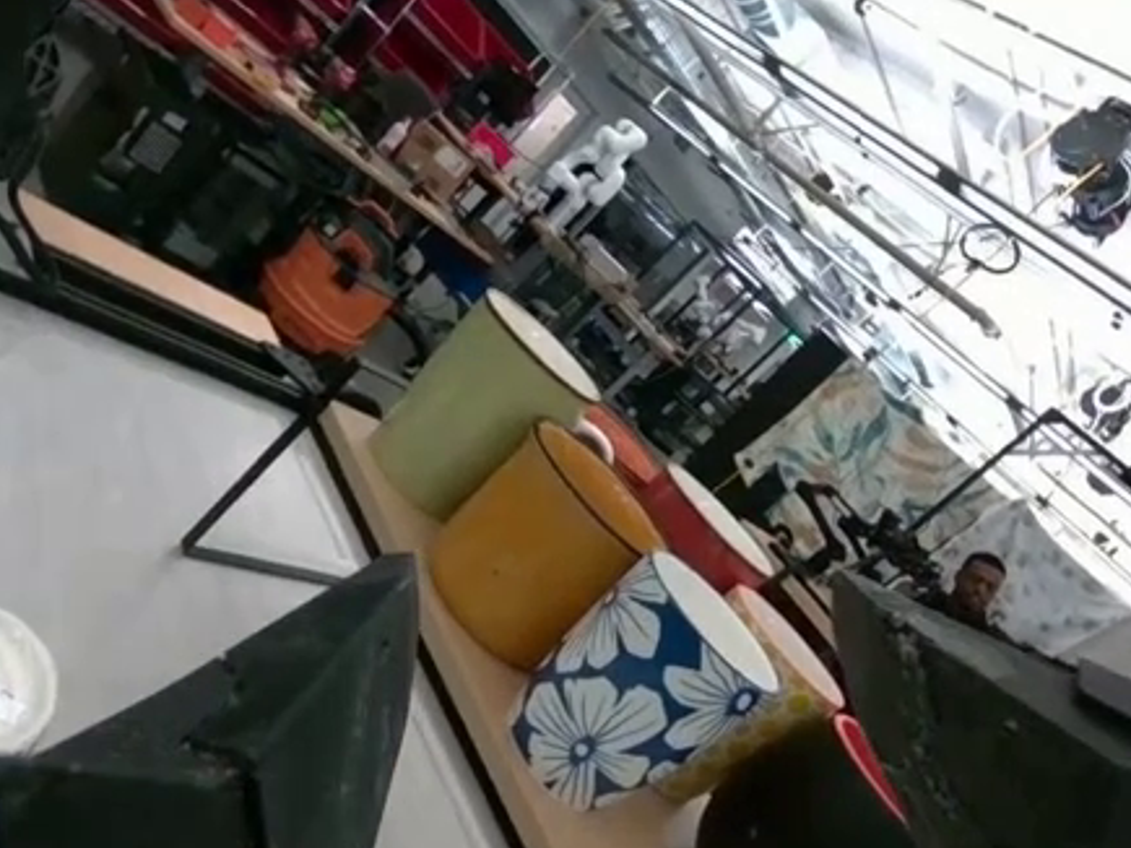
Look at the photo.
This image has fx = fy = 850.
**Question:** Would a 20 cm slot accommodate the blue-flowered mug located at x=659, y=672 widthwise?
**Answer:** Yep

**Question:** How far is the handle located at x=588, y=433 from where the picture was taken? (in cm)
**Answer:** 49.8 cm

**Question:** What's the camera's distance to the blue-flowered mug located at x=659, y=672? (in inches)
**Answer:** 13.6 in

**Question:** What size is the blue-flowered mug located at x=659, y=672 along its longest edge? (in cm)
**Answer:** 11.4 cm

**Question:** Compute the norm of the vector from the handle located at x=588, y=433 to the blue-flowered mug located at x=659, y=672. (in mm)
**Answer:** 183 mm

